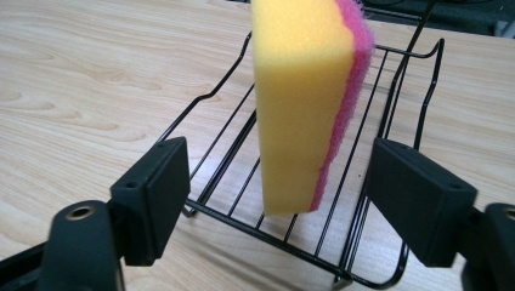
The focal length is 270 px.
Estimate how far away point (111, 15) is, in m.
0.368
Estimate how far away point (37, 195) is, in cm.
21.2
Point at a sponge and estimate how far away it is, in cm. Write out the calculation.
Location: (306, 103)
Edges: (256, 108), (355, 104)
Size in the image = sqrt((355 - 256)**2 + (108 - 104)**2) = 99 px
Physical size ~ 2.8 cm
Depth = focal length * physical size / size in the image = 270 * 2.8 / 99 = 7.6 cm
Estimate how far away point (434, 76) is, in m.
0.176
